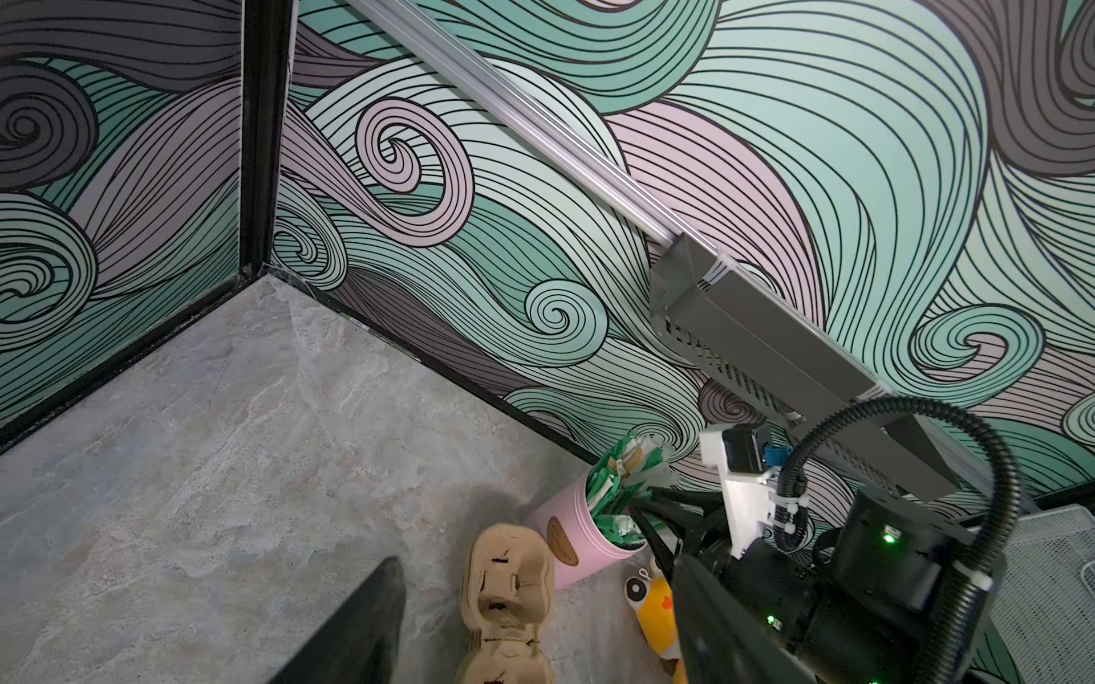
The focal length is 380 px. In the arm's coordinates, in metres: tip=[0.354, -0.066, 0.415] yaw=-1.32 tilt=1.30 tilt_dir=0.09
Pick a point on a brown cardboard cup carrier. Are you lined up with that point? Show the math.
Brown cardboard cup carrier: pixel (510, 586)
Spot straight below the gripper: below the picture
Gap right in the picture ≈ 0.181 m
Gap up in the picture ≈ 0.114 m
Picture right, in the arm's axes = (cos(yaw), sin(yaw)) = (cos(-1.32), sin(-1.32)) = (0.248, -0.969)
Picture up, in the arm's axes = (-sin(yaw), cos(yaw)) = (0.969, 0.248)
Move = gap right * picture right + gap up * picture up = 0.181 * (0.248, -0.969) + 0.114 * (0.969, 0.248) = (0.155, -0.147) m
Goal = tip + move = (0.354, -0.066) + (0.155, -0.147) = (0.509, -0.213) m
Length of the move = sqrt(0.155^2 + (-0.147)^2) = 0.214 m
Lined up (within 0.02 m)? 0.214 >= 0.02, so no
